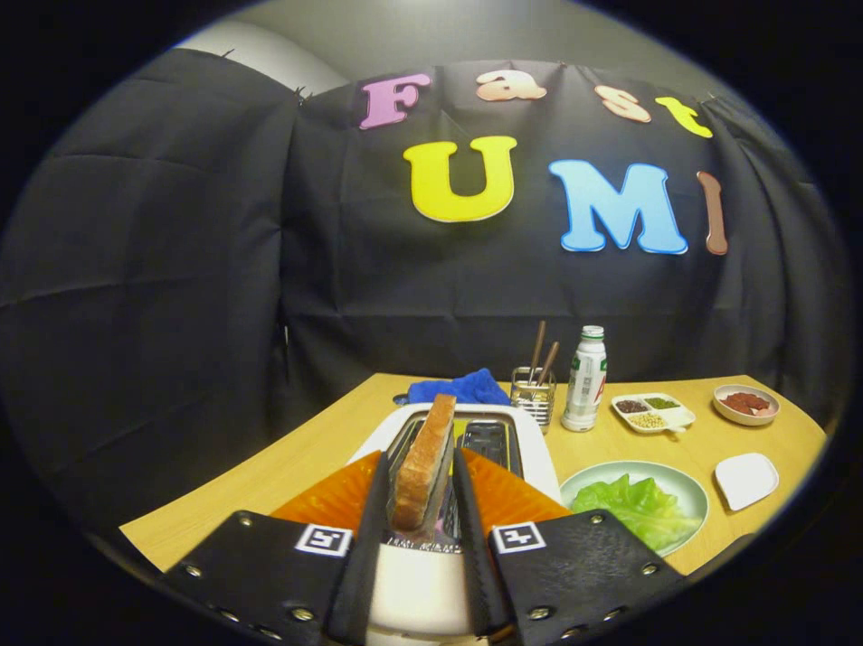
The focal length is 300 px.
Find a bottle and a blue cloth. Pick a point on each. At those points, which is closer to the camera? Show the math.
Bottle: at (590, 360), depth ≈ 42.6 cm
Blue cloth: at (473, 389), depth ≈ 52.8 cm
Comparison: 42.6 < 52.8
Closer: bottle
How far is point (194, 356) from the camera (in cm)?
63.6
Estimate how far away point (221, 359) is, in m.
0.727
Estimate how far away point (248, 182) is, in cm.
70.2
